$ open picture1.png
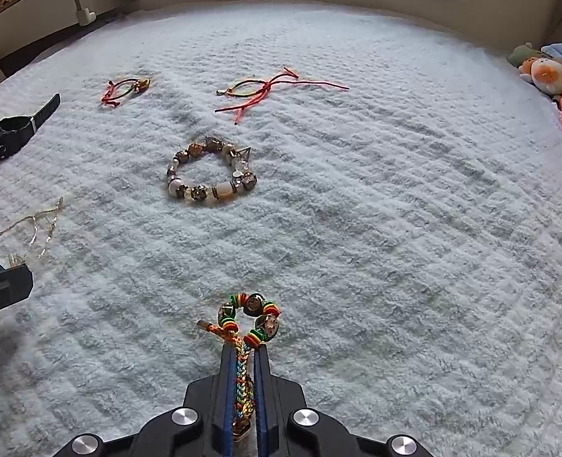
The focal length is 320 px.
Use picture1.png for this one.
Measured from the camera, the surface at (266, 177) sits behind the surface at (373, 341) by 0.073 m.
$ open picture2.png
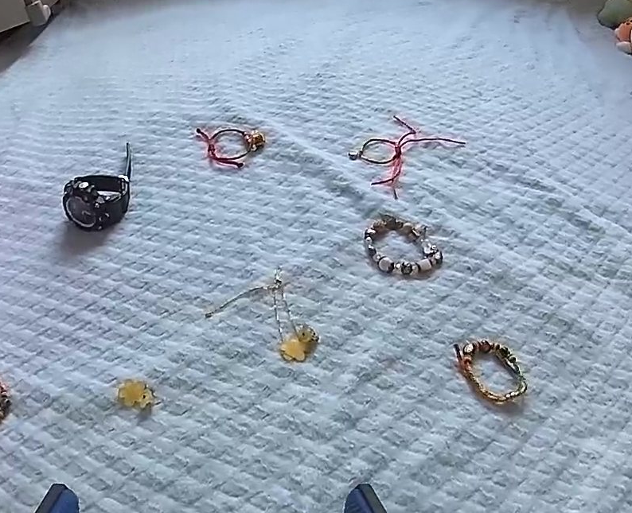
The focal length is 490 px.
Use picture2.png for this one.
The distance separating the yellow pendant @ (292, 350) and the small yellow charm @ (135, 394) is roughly 0.123 m.
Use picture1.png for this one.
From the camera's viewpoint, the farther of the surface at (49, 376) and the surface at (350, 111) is the surface at (350, 111).
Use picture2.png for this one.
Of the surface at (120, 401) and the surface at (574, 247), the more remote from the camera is the surface at (574, 247).
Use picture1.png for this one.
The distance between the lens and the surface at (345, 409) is 0.118 m.
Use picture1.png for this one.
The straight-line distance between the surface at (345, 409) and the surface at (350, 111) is 0.267 m.
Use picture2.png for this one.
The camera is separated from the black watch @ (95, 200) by 0.448 m.
